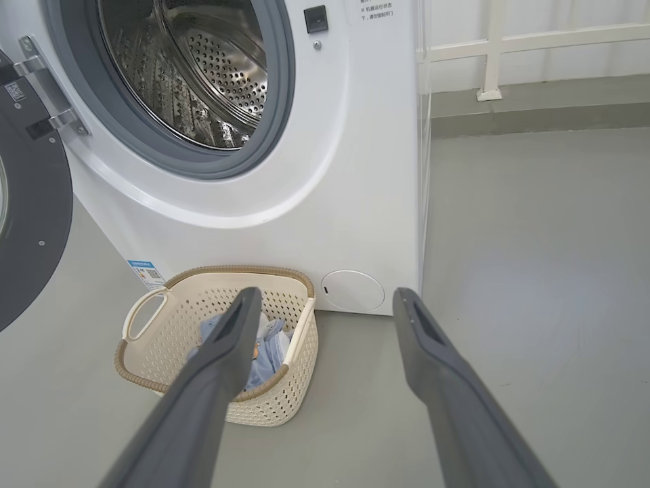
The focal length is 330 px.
Prompt: What's the distance from my viewpoint to the spot at column 217, row 217, in centimeters? Number only.
Response: 51.5

Prompt: depth of the spot at column 166, row 37
In centimeters, please. Number only.
Response: 47.1

Prompt: What depth does the camera see the spot at column 346, row 465 at, in centimeters? Number only.
Response: 41.8

Prompt: What's the range from the camera to the spot at column 368, row 64, in centimeters? Number only.
Response: 31.3

Prompt: what is distance of the spot at column 569, row 182 to the camera
In centimeters, please. Number only.
Response: 76.9

Prompt: Between the spot at column 166, row 37 and the spot at column 368, row 64, how far is it, in centimeters? Number only.
Response: 34.2

